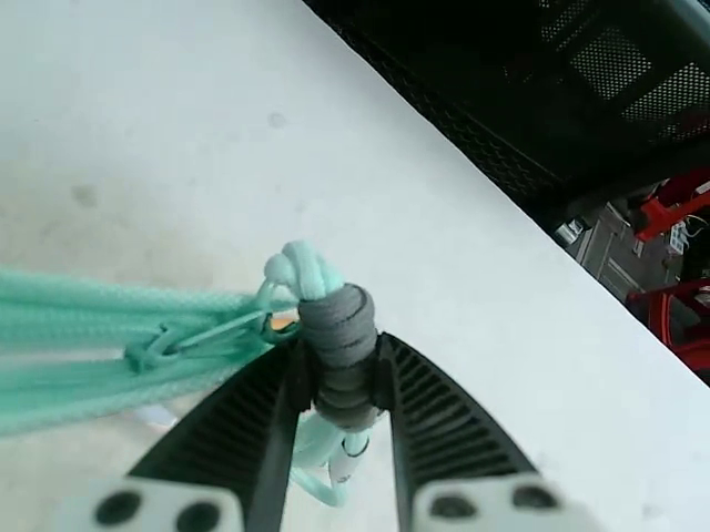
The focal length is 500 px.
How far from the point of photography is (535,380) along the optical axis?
38.4 cm

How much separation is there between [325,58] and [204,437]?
0.378 m

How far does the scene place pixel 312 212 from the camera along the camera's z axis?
35.3 cm

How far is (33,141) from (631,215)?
1.972 metres

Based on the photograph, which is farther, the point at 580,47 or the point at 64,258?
the point at 580,47

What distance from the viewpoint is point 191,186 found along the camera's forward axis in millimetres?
320

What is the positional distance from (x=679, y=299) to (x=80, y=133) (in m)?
1.782

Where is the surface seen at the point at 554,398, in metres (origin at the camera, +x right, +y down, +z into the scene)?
(0.145, 0.102, 0.386)

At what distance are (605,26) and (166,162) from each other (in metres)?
0.381

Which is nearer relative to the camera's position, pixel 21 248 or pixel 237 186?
pixel 21 248

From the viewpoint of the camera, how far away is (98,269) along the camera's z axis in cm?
27.8

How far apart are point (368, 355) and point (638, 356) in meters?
0.400

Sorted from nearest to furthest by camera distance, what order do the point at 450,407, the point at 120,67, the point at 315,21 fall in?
the point at 450,407
the point at 120,67
the point at 315,21

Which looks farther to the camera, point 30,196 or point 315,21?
point 315,21

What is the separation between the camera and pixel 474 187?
17.04 inches

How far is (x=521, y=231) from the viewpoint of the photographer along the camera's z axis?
1.442 ft

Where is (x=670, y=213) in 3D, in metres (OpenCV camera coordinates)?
(1.083, -0.189, 1.785)

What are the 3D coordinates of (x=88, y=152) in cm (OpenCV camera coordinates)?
(-16.6, -6.8, 30.0)

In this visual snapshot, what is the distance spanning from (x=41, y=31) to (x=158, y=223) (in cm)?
14.8

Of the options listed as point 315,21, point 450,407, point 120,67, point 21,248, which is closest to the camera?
point 450,407

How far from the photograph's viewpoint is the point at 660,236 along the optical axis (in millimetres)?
1890

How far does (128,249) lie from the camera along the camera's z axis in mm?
289

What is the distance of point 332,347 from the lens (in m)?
0.129
